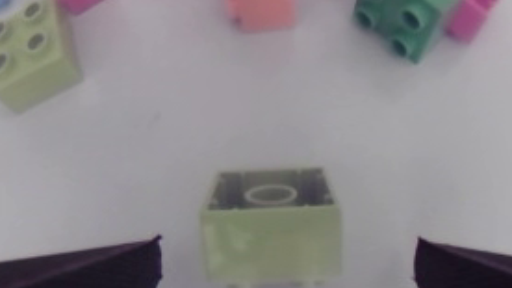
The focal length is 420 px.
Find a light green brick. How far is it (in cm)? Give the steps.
Position in the image: (269, 216)
Edge pixels: (203, 232), (340, 226)
Apparent size = √((340 − 203)² + (232 − 226)²) = 137 px
Actual size ≈ 3.0 cm
Distance = focal length × actual size / apparent size = 420 × 3.0 / 137 = 9.2 cm
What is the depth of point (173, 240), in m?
0.123
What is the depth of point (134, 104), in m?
0.138
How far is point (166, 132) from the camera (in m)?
0.135
